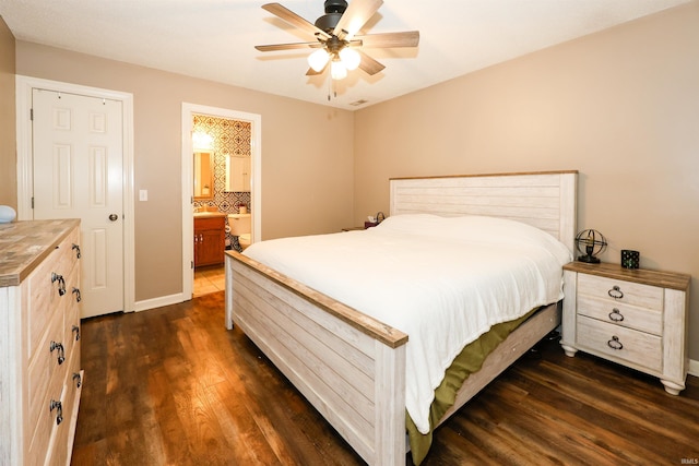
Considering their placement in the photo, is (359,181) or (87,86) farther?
(359,181)

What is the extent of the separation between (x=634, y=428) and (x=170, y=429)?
2.41 m

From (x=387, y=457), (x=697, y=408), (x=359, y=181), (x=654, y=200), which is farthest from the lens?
(x=359, y=181)

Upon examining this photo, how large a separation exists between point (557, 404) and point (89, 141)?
427 cm

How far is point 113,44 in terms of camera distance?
2.83 m

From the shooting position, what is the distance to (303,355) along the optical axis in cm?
184

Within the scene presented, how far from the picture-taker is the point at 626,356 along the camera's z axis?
2203 millimetres

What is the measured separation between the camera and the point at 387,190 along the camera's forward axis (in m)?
4.55

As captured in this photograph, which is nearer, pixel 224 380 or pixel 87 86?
pixel 224 380

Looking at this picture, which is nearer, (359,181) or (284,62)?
(284,62)

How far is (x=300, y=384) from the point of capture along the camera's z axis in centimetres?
186

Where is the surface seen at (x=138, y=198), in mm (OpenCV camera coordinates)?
(-2157, -357, 3355)

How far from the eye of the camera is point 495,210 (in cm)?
315

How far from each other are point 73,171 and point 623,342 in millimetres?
4652

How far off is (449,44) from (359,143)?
7.43ft

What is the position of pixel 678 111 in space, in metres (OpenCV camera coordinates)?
(2.25, -0.83, 2.24)

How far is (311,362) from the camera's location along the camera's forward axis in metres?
1.75

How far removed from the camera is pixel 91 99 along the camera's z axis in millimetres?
3082

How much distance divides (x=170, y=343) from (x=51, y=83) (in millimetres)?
2501

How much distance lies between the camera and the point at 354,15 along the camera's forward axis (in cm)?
177

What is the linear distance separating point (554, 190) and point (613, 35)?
1.21m

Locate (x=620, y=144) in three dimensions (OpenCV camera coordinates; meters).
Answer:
(2.06, -0.67, 2.49)

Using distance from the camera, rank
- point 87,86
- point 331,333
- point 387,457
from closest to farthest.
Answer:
point 387,457 < point 331,333 < point 87,86
